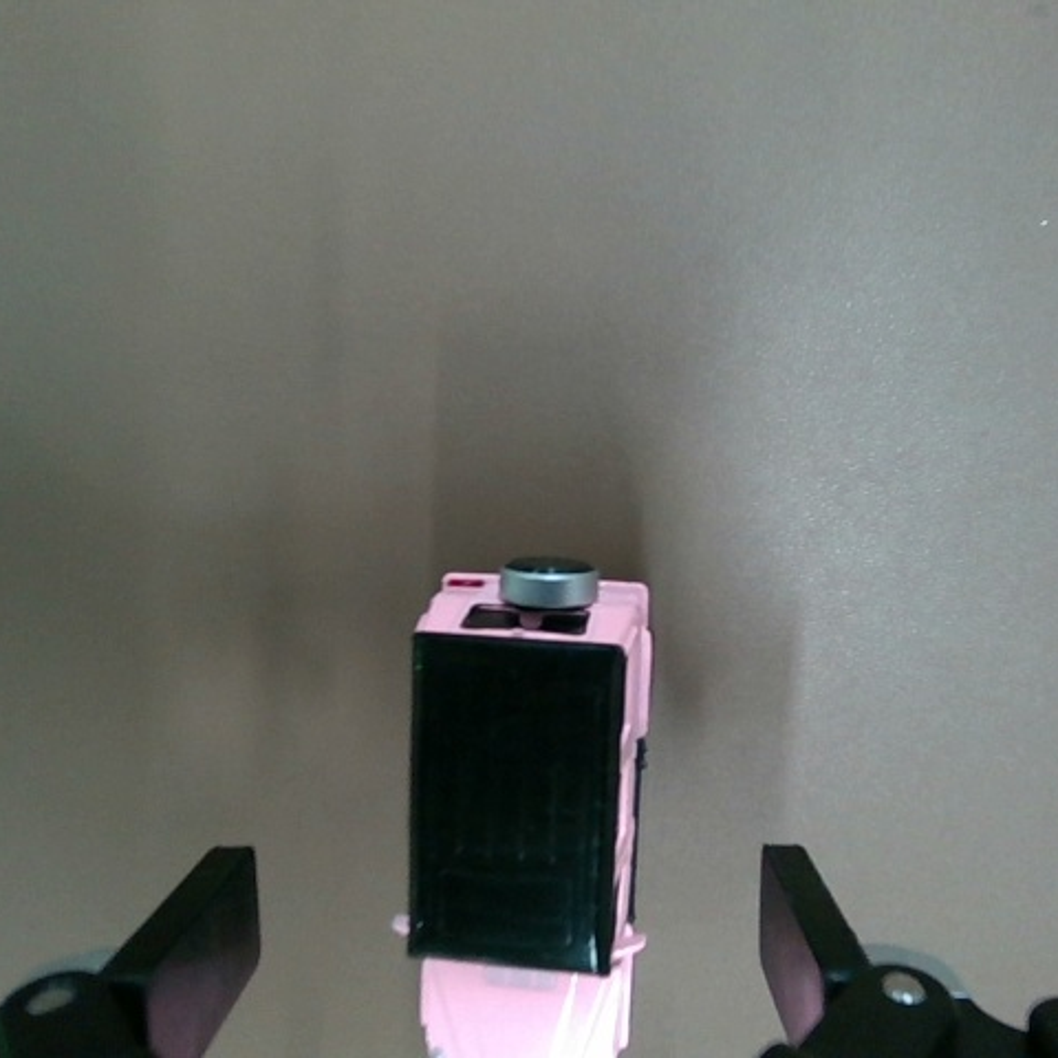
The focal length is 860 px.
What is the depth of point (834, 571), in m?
0.211
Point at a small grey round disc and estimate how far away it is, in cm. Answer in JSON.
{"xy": [545, 583], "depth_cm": 17.2}
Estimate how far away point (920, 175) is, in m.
0.198
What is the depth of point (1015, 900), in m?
0.216
